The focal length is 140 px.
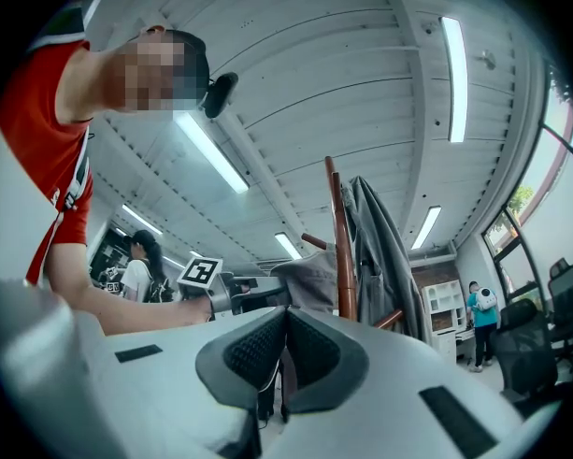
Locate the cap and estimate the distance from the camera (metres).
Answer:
(308,277), 0.260 metres

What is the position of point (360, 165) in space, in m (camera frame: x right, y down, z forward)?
(0.946, -0.820, 1.602)

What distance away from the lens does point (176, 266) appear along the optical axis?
420.5 centimetres

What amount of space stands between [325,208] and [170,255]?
555.7 cm

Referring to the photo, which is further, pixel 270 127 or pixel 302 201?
pixel 302 201

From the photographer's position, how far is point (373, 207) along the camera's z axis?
0.313 meters

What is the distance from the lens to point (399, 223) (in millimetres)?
2298

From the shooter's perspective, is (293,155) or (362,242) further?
(293,155)

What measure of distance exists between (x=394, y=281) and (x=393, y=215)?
2627 millimetres

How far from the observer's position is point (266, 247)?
3623mm

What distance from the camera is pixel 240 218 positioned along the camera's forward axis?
2.797 meters

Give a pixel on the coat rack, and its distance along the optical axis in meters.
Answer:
[339,244], 0.285 meters

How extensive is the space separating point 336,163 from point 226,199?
190.2 cm

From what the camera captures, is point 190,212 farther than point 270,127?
Yes

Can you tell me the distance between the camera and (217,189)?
2230mm

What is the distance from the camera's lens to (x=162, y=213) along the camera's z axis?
118.93 inches

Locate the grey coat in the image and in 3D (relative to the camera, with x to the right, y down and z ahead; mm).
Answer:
(385, 244), at (205, 31, 255)

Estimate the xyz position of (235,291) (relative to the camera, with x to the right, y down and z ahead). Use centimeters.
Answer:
(-9.3, 11.1, 23.5)

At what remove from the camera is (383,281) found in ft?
0.736

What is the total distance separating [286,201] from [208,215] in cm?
181.3
